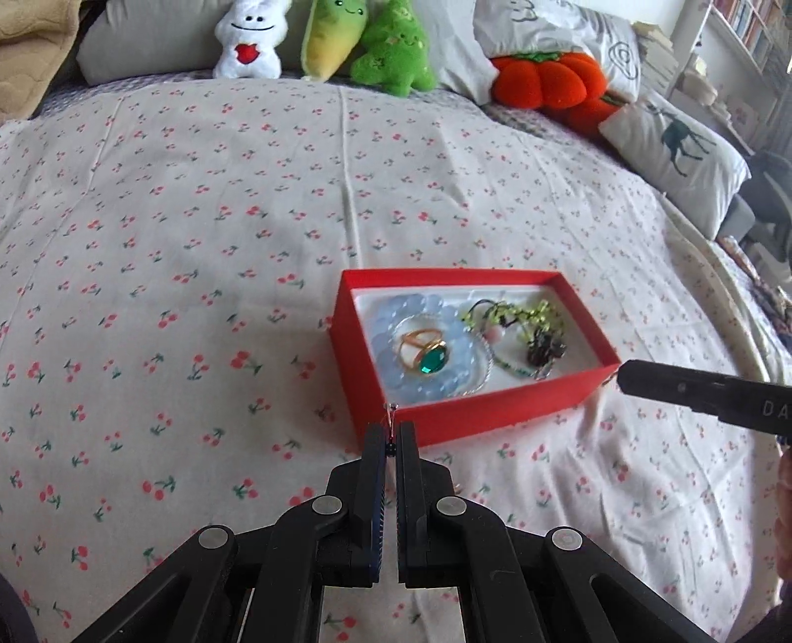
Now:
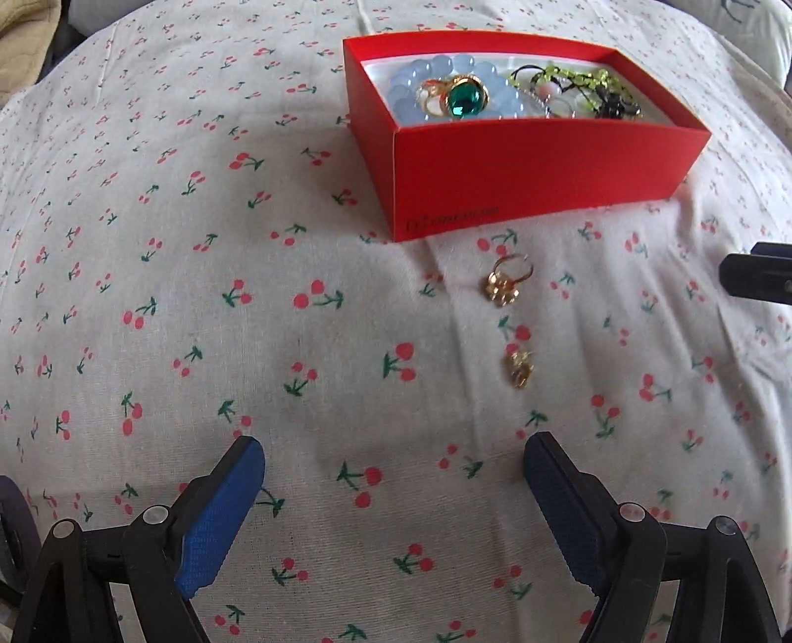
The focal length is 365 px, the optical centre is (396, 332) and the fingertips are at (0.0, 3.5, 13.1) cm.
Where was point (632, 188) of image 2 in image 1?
[546, 407]
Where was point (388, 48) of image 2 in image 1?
[376, 279]
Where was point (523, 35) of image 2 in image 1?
[486, 271]
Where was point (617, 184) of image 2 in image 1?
[534, 408]
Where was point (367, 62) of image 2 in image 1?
[357, 292]
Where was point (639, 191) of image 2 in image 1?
[552, 407]
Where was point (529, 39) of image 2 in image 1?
[488, 272]
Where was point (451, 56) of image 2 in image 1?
[425, 293]
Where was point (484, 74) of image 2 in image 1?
[449, 318]
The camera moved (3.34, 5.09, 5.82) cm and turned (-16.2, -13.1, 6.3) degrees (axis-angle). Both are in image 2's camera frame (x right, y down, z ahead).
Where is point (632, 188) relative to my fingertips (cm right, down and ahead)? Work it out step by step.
Match in image 1: (546, 407)
Lens distortion: too large to triangulate
Estimated depth ~ 15.0 cm
Right of the camera ~ 12.3 cm
Down from the camera ~ -7.5 cm
From the fingertips = (right, down, depth) - fingertips = (12.3, -7.5, 15.0) - (0.0, 3.5, 13.1) = (12.3, -11.0, 1.9) cm
Between the fingers? no
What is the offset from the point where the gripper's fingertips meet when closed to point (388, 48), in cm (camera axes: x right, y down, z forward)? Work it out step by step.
Match in image 1: (376, 279)
Lens distortion: too large to triangulate
Estimated depth ~ 14.2 cm
Right of the camera ~ -0.4 cm
Down from the camera ~ -14.3 cm
From the fingertips = (right, down, depth) - fingertips = (-0.4, -14.3, 14.2) - (0.0, 3.5, 13.1) = (-0.4, -17.8, 1.1) cm
Between the fingers? no
